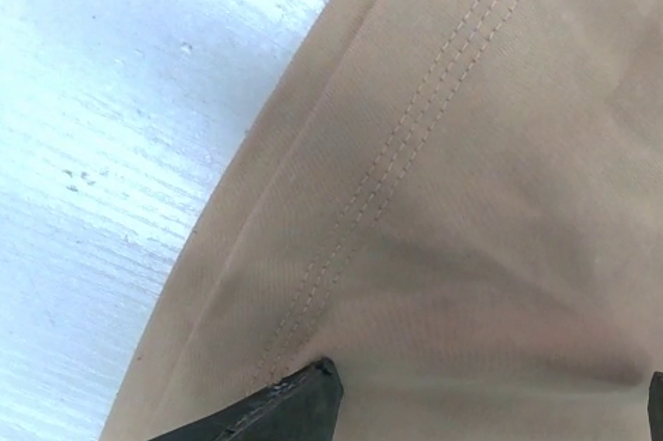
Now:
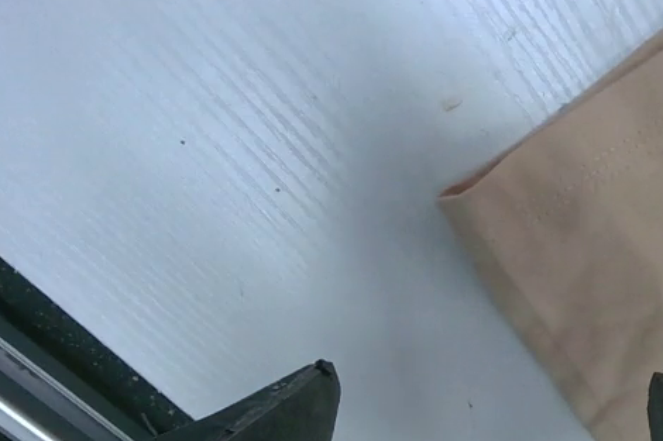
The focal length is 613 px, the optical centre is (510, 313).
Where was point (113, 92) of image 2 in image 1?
out of view
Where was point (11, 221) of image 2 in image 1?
out of view
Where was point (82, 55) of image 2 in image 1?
out of view
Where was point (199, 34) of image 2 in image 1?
out of view
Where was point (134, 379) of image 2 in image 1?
out of view
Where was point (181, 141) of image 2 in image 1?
out of view
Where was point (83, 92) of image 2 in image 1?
out of view
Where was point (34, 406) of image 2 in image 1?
out of view
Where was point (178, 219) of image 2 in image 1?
out of view
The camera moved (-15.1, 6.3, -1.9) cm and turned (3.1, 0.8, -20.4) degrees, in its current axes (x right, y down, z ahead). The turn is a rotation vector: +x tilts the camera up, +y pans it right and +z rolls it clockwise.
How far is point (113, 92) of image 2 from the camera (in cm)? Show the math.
In image 1: out of view, so can't triangulate
Depth by eye ≈ 15.6 cm
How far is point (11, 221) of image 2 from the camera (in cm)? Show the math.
In image 1: out of view, so can't triangulate
Depth by eye ≈ 16.6 cm
